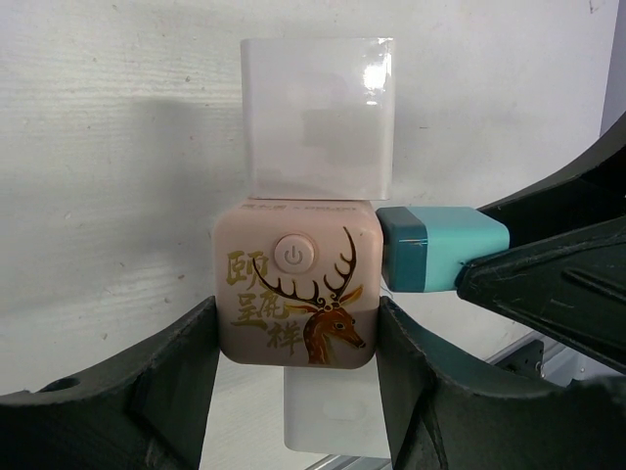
width of the white block at (320,102): 0.051 m
true distance the white block at (320,102) to the teal USB plug at (431,242): 0.062 m
